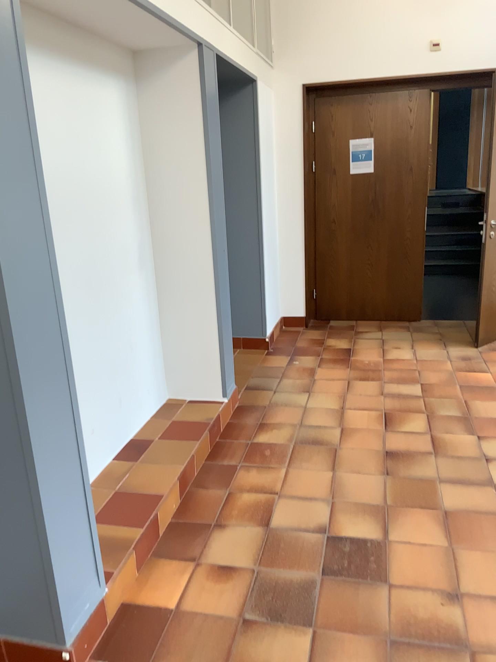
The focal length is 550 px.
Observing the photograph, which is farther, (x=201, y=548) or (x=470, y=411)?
(x=470, y=411)

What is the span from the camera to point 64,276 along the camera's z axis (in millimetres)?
2361

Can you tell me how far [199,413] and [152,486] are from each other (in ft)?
2.89

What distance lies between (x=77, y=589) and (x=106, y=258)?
5.05 feet

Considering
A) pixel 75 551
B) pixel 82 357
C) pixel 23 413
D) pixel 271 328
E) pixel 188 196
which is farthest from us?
pixel 271 328

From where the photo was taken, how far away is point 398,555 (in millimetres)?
2176

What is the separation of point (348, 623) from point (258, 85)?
3810 mm

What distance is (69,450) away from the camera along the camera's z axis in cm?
170

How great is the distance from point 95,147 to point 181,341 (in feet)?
4.22

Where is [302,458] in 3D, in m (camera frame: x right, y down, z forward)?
(0.30, 0.72, 2.96)

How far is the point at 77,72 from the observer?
2.46 m

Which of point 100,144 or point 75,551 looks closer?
point 75,551

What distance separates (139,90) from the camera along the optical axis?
305cm

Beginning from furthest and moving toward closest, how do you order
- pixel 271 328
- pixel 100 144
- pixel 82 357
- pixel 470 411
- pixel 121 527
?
pixel 271 328 → pixel 470 411 → pixel 100 144 → pixel 82 357 → pixel 121 527

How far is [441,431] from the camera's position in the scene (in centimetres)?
316

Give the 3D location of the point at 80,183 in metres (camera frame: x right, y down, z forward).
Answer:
(-0.75, -0.63, 2.47)

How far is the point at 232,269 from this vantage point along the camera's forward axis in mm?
4617

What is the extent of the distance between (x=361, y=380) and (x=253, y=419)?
98 cm

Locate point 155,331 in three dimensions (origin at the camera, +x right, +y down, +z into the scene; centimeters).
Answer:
(-56, 4, 338)

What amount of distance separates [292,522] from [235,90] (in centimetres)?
337

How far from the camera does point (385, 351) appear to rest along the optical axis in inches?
181

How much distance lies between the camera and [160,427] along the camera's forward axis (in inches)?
126

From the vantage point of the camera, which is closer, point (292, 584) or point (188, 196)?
point (292, 584)
